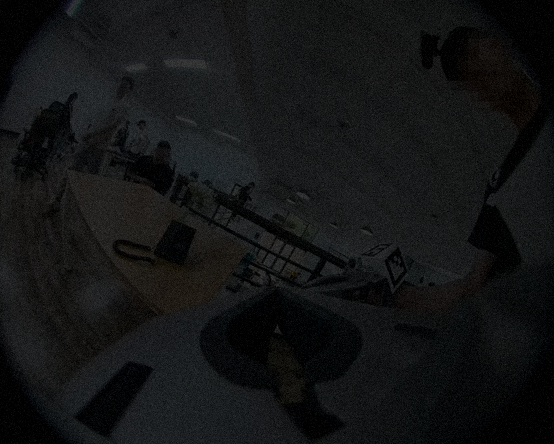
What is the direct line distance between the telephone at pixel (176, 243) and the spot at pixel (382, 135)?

The direct distance between the telephone at pixel (176, 243) and the spot at pixel (382, 135) works out to 3.51 metres.

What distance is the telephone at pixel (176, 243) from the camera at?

Along the camera's viewing axis, the telephone at pixel (176, 243) is 0.44 metres out.

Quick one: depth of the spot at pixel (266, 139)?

Along the camera's viewing axis, the spot at pixel (266, 139) is 2.58 metres out.

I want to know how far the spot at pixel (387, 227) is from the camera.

The depth of the spot at pixel (387, 227) is 4.50 metres.

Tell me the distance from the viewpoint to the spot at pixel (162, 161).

Measured from the camera, the spot at pixel (162, 161) is 1.28 metres away.

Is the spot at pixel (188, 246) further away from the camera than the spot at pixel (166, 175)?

No

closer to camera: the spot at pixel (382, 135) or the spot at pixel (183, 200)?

Between the spot at pixel (382, 135) and the spot at pixel (183, 200), the one closer to the camera is the spot at pixel (183, 200).

